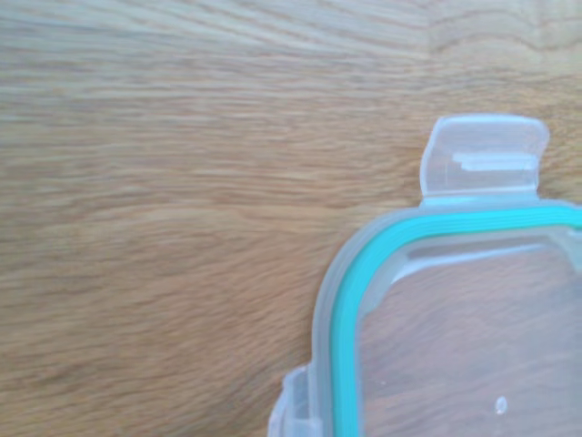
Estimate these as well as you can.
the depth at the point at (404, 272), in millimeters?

166 mm

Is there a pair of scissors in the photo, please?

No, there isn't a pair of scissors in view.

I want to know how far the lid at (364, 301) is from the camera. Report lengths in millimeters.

159 mm

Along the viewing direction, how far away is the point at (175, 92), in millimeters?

133 mm

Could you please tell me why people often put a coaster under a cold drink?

A coaster catches the moisture from the glass so that it doesn't mark the table.

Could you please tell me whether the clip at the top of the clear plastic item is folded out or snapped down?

The clip at the top is folded outward rather than snapped down.

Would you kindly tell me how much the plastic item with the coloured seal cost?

Sorry, the photo can't show its price.

